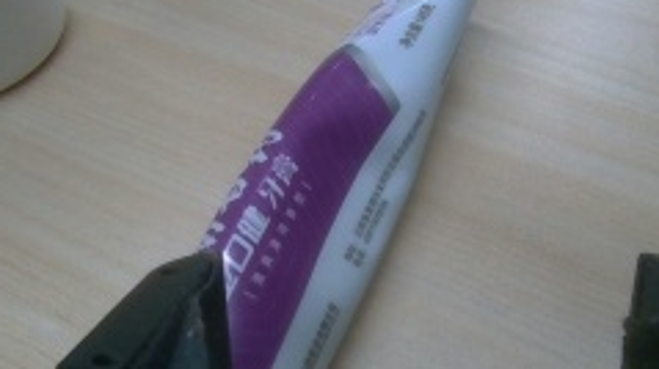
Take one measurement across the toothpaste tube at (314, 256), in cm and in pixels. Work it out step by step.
Real span ≈ 3.5 cm
Edges: (220, 211), (369, 282)
Span in pixels = √((369 - 220)² + (282 - 211)²) = 165 px
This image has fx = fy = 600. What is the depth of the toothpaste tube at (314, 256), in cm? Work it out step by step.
Distance = focal length × real span / span in pixels = 600 × 3.5 / 165 = 12.7 cm
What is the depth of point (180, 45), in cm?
19.9
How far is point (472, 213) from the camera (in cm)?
15.6
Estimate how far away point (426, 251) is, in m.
0.15
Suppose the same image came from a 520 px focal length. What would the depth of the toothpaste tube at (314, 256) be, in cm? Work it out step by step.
Distance = focal length × real span / span in pixels = 520 × 3.5 / 165 = 11.0 cm
